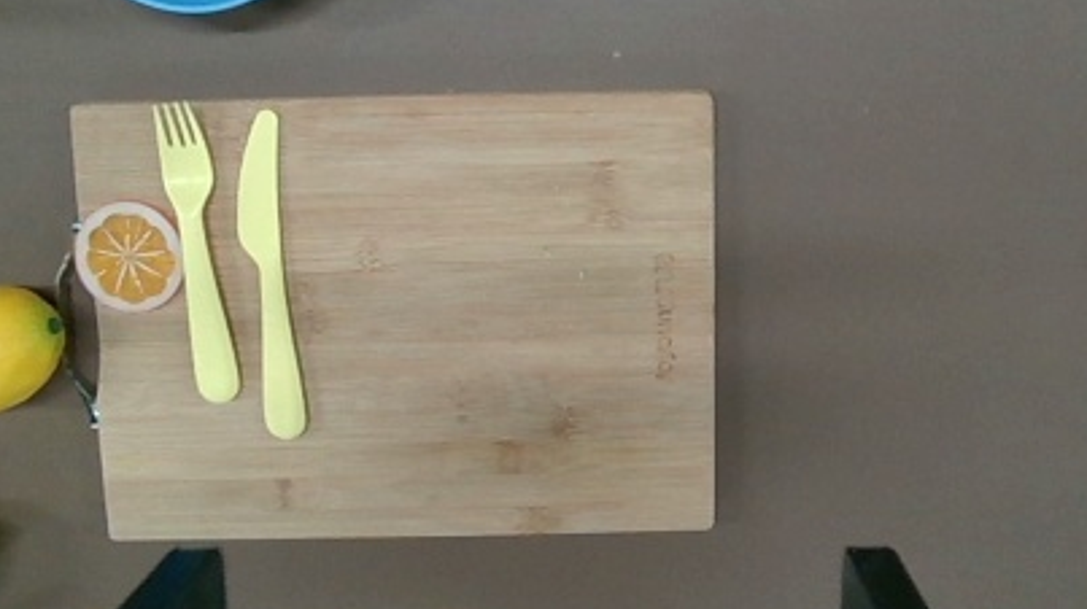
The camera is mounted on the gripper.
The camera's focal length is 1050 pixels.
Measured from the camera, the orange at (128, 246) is 54.0 centimetres away.
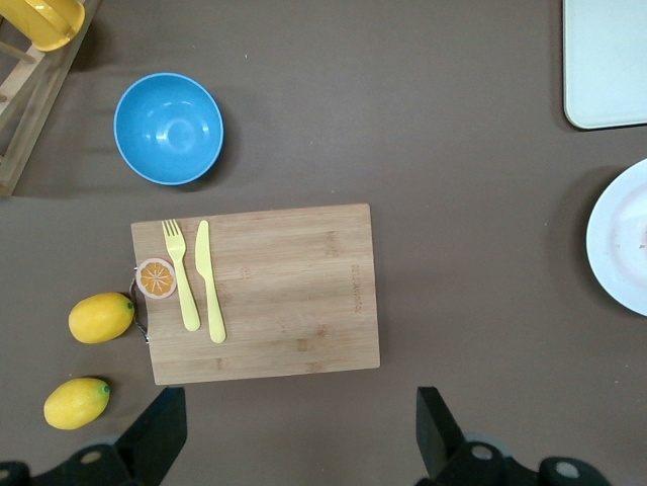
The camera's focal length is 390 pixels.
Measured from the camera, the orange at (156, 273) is 54.3 centimetres away.
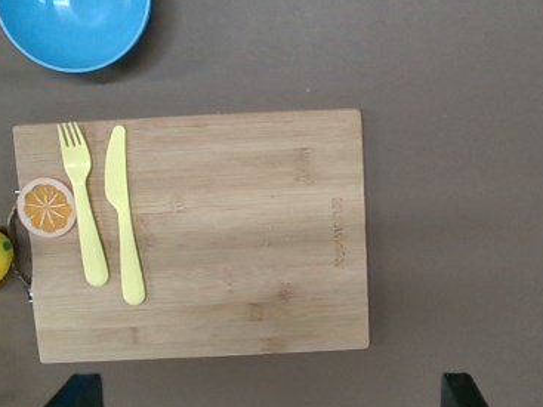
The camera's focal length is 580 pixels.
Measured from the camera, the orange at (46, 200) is 54.6 centimetres away.
